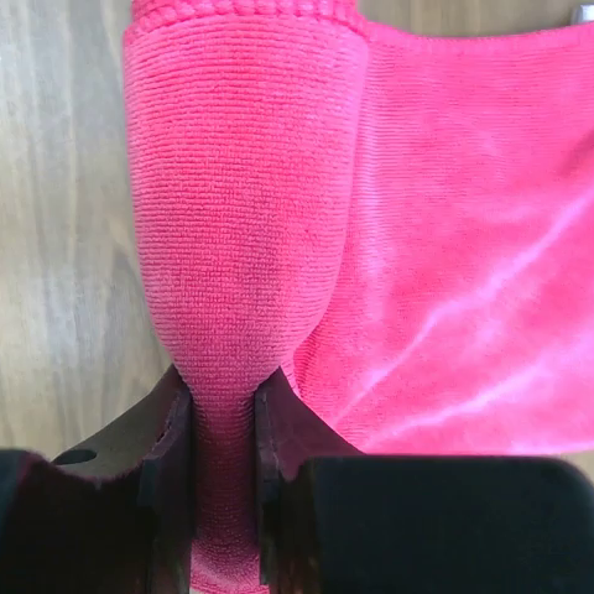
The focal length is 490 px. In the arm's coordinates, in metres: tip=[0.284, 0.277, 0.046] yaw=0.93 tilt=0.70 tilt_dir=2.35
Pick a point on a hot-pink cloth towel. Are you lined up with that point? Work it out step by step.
Hot-pink cloth towel: pixel (385, 213)
Spot straight below the gripper: (229, 363)
Gap right in the image ≈ 0.054 m
Gap up in the image ≈ 0.044 m
Image right, in the arm's axes = (cos(yaw), sin(yaw)) = (cos(0.93), sin(0.93)) = (0.598, 0.802)
Image up, in the arm's axes = (-sin(yaw), cos(yaw)) = (-0.802, 0.598)
Move = gap right · image right + gap up · image up = 0.054 · (0.598, 0.802) + 0.044 · (-0.802, 0.598) = (-0.003, 0.070) m
Goal = tip + move = (0.284, 0.277) + (-0.003, 0.070) = (0.281, 0.347) m
Distance to move = √((-0.003)² + 0.070²) = 0.070 m
Lined up (within 0.02 m)? 0.070 ≥ 0.02, so no
